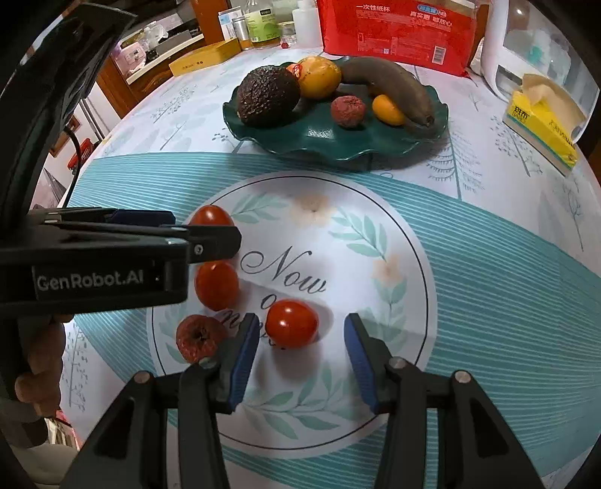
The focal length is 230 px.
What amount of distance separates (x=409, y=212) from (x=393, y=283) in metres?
0.06

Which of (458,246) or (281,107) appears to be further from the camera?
(281,107)

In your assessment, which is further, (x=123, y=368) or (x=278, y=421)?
(x=123, y=368)

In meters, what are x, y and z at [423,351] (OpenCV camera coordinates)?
(0.072, 0.055, 0.114)

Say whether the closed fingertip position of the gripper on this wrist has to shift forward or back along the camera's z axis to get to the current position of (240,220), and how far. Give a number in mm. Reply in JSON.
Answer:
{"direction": "forward", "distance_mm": 36}

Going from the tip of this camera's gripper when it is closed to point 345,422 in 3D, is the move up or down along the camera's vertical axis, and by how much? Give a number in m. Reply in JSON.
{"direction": "down", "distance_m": 0.056}

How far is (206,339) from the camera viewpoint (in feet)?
0.36

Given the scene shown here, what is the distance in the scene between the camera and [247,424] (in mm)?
109

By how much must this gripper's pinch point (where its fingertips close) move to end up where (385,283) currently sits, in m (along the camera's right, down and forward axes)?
(0.051, -0.022, 0.004)

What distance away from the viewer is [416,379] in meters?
0.07

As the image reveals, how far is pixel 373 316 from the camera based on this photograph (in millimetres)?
127

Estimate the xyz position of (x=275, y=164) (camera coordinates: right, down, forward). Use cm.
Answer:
(-2.2, -8.1, 18.5)

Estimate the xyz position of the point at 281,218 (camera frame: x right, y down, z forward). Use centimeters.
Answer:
(-1.4, -2.8, 16.2)

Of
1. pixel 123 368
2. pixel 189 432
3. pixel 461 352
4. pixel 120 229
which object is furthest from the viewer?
pixel 123 368

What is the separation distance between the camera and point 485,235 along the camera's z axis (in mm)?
135

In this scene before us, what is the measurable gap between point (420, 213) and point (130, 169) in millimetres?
341

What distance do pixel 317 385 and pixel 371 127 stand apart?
21.6cm

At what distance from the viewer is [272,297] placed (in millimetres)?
139

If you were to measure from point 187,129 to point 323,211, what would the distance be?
231mm

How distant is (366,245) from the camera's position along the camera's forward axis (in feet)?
0.48

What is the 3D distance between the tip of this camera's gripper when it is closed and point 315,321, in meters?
0.02

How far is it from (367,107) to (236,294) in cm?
22.3

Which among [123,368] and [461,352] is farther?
[123,368]

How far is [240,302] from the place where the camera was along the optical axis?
141 millimetres

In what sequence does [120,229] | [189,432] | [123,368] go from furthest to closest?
[123,368]
[120,229]
[189,432]

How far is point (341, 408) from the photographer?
0.354 ft

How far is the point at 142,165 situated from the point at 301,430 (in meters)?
0.33
